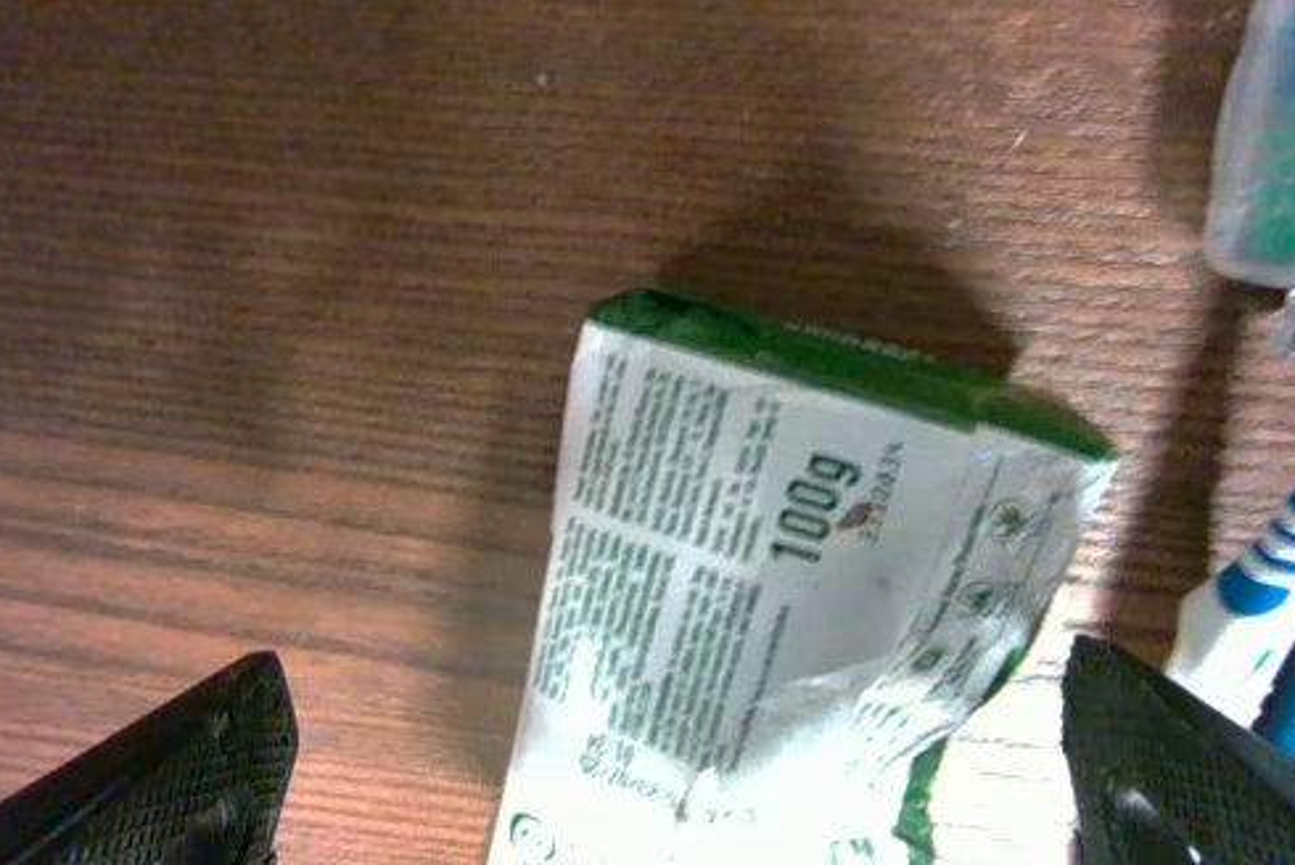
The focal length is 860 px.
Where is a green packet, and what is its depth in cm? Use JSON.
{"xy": [825, 495], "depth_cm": 8.5}
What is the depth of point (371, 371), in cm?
11.7
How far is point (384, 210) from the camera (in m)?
0.112
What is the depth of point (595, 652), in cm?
9.4
